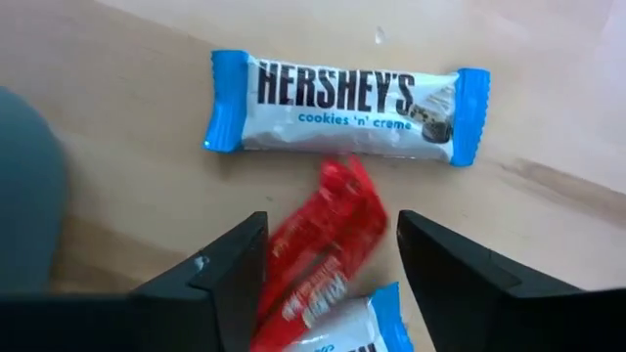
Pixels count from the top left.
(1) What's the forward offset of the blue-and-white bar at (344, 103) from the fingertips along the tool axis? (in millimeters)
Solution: Approximately 8 millimeters.
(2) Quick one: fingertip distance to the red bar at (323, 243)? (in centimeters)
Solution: About 0.9 centimeters straight-line.
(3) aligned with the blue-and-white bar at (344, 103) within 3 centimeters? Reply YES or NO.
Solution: NO
